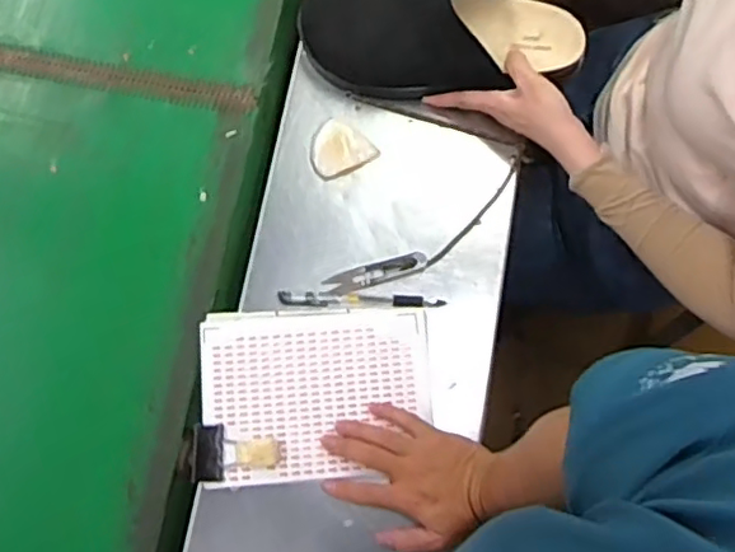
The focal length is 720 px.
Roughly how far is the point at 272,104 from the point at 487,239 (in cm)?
26.2

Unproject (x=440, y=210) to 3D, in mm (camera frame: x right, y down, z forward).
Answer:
(74, -66, 732)

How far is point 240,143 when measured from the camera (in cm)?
74.5

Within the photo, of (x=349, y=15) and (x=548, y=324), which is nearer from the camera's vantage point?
(x=349, y=15)

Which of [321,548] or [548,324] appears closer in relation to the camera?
[321,548]

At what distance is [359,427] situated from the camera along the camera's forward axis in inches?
25.83

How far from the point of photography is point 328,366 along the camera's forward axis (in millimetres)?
683

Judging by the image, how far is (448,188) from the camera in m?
0.738

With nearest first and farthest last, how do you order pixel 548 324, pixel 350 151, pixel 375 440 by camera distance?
1. pixel 375 440
2. pixel 350 151
3. pixel 548 324

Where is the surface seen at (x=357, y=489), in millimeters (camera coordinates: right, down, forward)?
(-9, 192, 652)

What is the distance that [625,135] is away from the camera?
0.769 meters

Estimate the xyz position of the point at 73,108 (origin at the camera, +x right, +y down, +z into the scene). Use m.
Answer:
(-0.307, -0.174, 0.756)

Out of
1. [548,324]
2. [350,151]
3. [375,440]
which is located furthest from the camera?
[548,324]

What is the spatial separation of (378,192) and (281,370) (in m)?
0.204

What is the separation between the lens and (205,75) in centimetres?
76.4

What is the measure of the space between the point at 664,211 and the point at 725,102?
0.114 meters

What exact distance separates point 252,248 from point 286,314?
7.7cm

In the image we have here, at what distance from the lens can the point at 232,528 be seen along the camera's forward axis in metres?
0.652

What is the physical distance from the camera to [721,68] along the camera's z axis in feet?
1.949

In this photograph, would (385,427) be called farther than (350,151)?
No

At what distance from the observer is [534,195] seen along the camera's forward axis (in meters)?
0.870

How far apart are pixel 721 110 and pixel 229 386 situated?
48.5cm

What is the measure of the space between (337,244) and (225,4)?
297 millimetres
